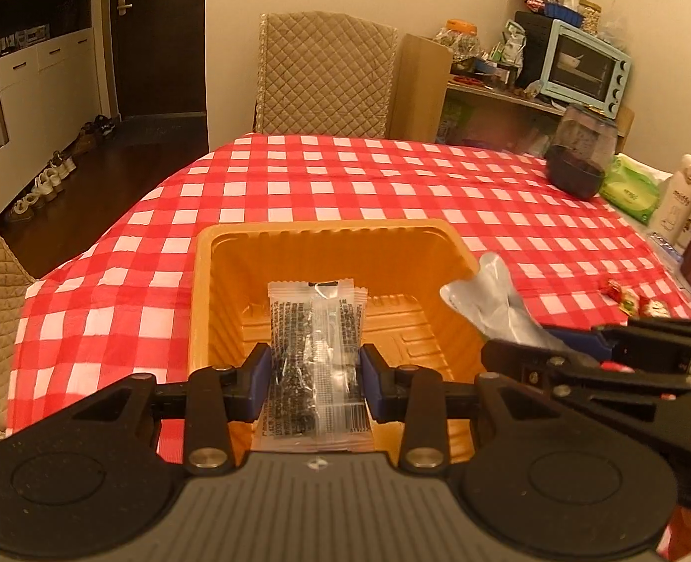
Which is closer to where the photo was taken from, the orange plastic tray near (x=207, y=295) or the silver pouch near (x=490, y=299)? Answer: the silver pouch
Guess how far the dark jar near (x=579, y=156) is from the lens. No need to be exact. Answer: 54 cm
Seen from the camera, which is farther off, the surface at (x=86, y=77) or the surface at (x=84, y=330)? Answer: the surface at (x=86, y=77)
